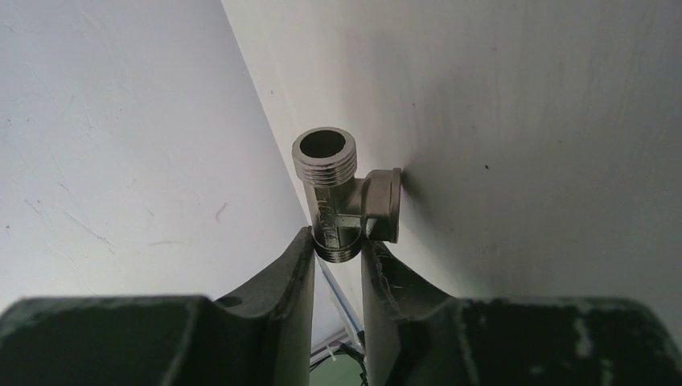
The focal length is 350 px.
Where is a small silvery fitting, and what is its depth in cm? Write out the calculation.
Position in the image: (354, 204)
Opposite edges: (307, 200), (400, 177)
Span in pixels = √((400 − 307)² + (200 − 177)²) = 96 px
Actual span ≈ 3.3 cm
Distance = focal length × actual span ÷ span in pixels = 350 × 3.3 ÷ 96 = 12.0 cm
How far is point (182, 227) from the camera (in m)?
0.526
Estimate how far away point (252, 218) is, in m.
0.565
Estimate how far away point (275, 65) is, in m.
0.255
